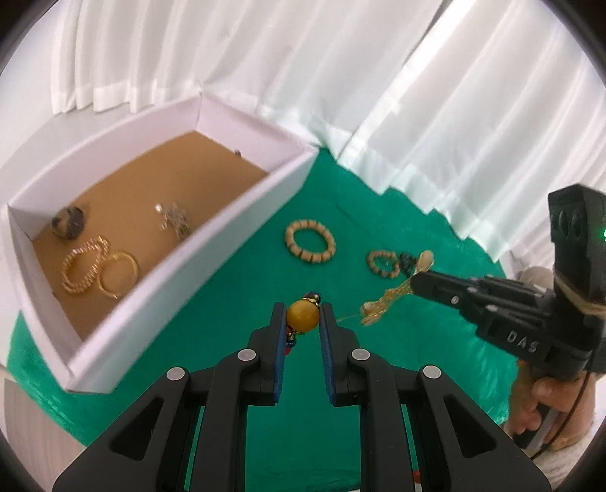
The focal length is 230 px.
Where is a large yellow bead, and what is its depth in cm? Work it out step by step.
Position in the image: (303, 313)
Edges: (291, 304), (314, 327)
Size in pixels = sqrt((314 - 291)^2 + (327 - 304)^2) = 33 px
Physical size: about 1.8 cm
Distance from the camera = focal length * physical size / size in pixels = 230 * 1.8 / 33 = 12.5 cm
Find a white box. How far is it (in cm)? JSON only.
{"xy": [112, 351], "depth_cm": 14.4}
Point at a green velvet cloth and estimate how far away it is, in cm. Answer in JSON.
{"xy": [302, 443], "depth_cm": 21.4}
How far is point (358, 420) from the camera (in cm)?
25.1
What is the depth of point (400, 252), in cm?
47.7
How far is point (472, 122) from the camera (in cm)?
41.1
